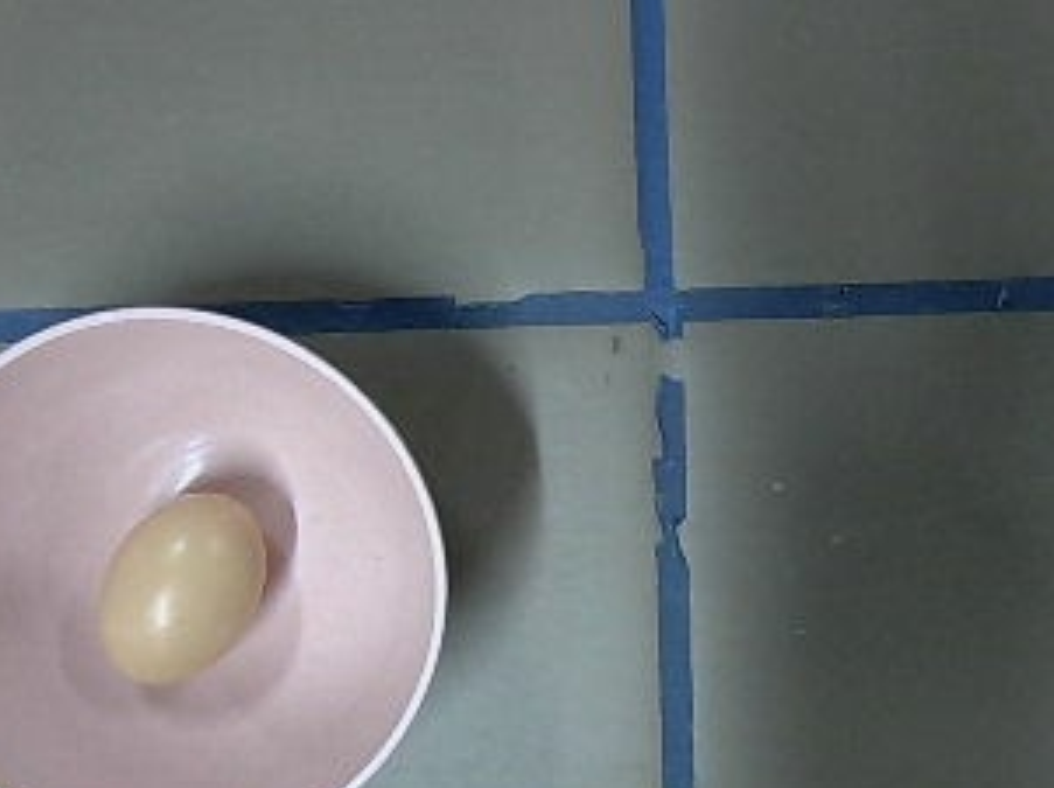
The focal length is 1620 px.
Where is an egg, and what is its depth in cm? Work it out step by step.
Pixel: (180, 593)
Opposite edges: (112, 661), (253, 520)
Size in pixels = √((253 − 112)² + (661 − 520)²) = 199 px
Physical size ≈ 5.7 cm
Distance = focal length × physical size ÷ size in pixels = 1620 × 5.7 ÷ 199 = 46.4 cm
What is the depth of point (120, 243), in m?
0.49
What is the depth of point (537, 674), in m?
0.50
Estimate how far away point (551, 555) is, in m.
0.50
